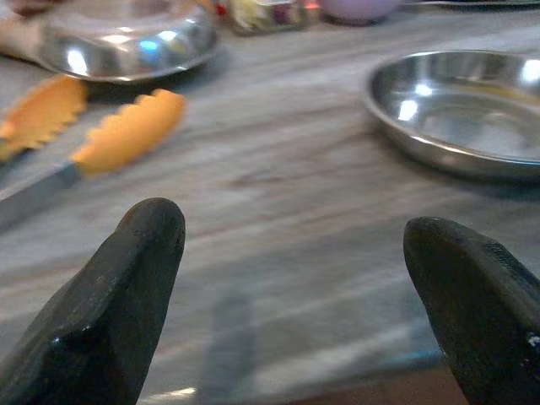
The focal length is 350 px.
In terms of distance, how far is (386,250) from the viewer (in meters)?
0.16

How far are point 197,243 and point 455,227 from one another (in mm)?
119

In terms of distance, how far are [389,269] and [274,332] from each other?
0.192 feet

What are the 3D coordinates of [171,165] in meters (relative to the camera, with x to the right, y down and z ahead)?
(-0.065, -0.023, 0.218)

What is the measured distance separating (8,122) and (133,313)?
221 millimetres

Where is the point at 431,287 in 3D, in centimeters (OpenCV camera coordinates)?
(4.0, 2.2, 8.7)

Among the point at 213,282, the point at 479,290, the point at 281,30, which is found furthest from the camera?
the point at 281,30

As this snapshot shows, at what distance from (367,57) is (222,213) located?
0.24 m

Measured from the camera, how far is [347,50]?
13.76 inches

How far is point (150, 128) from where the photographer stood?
0.22 meters

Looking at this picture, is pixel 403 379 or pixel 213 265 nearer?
pixel 403 379

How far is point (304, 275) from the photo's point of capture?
0.15m

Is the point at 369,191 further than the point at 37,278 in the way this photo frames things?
Yes

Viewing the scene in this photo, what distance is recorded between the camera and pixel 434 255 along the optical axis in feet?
0.28

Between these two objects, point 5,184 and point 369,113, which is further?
point 369,113

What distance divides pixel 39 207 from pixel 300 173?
0.15 m

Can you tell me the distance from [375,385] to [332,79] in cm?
24.5

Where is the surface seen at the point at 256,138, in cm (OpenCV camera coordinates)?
(-1.1, -4.4, 23.6)

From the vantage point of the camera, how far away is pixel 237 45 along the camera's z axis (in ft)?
1.22

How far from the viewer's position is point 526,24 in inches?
15.01

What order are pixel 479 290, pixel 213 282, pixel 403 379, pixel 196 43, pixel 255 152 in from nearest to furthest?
1. pixel 479 290
2. pixel 403 379
3. pixel 213 282
4. pixel 255 152
5. pixel 196 43

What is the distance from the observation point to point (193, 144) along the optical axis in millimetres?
235

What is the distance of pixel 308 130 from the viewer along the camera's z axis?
240 millimetres
